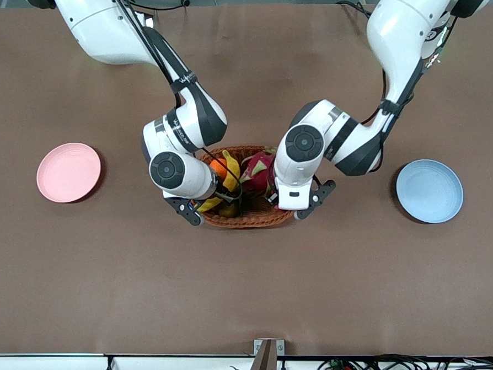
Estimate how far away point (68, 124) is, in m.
1.217
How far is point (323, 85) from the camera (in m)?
1.249
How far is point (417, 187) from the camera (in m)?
1.109
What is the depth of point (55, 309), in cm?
100.7
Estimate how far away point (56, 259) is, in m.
1.055
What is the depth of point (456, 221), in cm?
106.9
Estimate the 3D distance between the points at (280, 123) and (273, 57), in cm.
26.1
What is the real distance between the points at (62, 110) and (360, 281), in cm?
111.1
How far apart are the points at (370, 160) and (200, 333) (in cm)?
66.2
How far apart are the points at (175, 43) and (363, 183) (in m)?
0.835
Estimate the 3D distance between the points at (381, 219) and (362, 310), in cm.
26.4
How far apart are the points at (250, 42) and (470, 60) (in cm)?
77.7
